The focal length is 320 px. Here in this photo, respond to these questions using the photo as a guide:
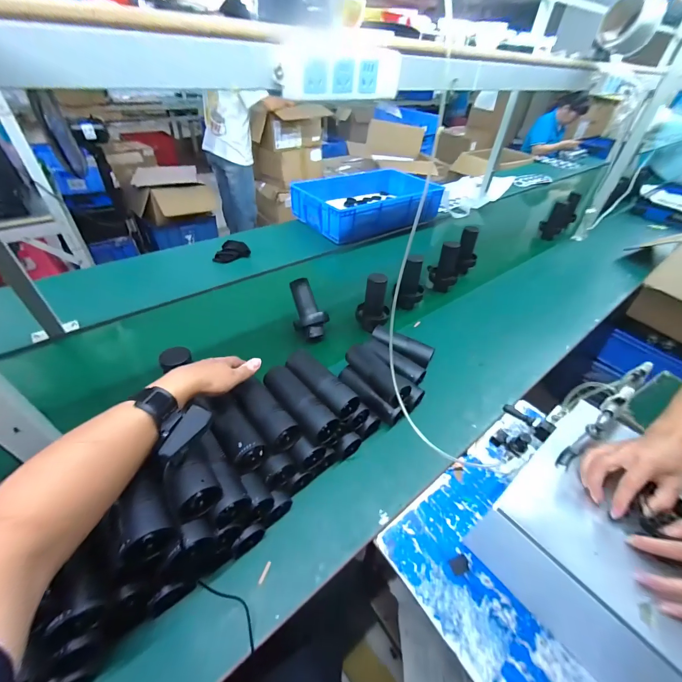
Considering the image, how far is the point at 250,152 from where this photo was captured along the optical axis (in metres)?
2.260

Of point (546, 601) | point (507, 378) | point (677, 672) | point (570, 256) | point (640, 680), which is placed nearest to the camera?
point (677, 672)

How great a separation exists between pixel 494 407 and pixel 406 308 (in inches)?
16.74

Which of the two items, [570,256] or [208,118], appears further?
[208,118]

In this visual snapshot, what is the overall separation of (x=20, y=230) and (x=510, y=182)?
107.10 inches

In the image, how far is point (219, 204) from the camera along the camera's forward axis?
2.521m

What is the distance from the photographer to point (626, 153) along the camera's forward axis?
4.407 feet

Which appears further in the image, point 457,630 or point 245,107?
point 245,107

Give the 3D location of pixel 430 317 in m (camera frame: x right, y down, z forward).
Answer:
(0.279, -0.071, 0.989)

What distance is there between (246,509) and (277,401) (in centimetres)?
16.8

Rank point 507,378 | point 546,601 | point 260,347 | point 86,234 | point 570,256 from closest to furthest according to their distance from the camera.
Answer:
point 546,601
point 507,378
point 260,347
point 570,256
point 86,234

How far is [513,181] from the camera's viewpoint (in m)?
2.212

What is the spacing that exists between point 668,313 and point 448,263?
0.929m

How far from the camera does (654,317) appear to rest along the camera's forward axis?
130.4cm

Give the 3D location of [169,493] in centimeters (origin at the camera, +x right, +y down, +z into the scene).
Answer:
(-20.0, 17.8, 36.7)

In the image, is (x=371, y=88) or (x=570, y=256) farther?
(x=570, y=256)

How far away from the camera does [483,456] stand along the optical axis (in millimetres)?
673

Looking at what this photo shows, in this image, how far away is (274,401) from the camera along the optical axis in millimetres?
542

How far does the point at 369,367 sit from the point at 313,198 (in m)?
0.978

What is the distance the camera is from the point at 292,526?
1.786ft

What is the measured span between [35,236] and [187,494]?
1.624 m

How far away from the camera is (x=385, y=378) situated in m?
0.636

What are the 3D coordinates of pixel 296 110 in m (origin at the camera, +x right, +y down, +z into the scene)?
(-0.306, -1.571, 2.198)
